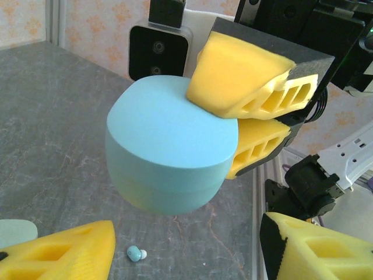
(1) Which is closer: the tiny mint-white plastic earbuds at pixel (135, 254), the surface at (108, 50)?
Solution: The tiny mint-white plastic earbuds at pixel (135, 254) sits closer.
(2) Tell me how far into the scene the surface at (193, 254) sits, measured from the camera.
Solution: I'd say 35.3 centimetres.
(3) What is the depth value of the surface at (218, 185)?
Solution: Estimated at 6.6 centimetres.
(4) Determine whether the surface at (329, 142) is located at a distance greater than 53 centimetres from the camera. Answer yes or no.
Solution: yes
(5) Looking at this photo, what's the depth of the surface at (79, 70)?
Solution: I'd say 63.3 centimetres.
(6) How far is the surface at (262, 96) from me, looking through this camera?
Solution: Roughly 7.8 centimetres.
